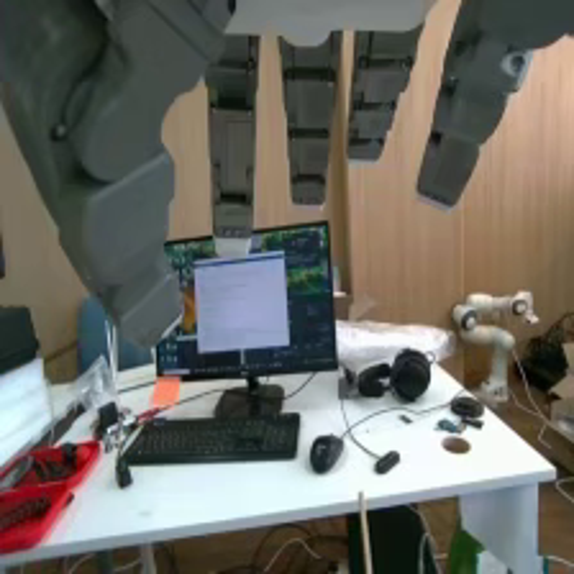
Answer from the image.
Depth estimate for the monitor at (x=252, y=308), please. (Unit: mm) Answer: Depth: 1036 millimeters.
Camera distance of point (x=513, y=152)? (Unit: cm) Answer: Roughly 272.0 centimeters from the viewpoint.
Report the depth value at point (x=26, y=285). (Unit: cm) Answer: Somewhere near 277.0 centimeters.
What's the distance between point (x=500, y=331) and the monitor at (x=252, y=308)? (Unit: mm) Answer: They're about 2156 millimeters apart.
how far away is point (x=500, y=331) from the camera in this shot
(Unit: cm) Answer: Depth: 246.8 centimeters.
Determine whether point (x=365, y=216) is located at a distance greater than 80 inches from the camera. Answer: Yes.
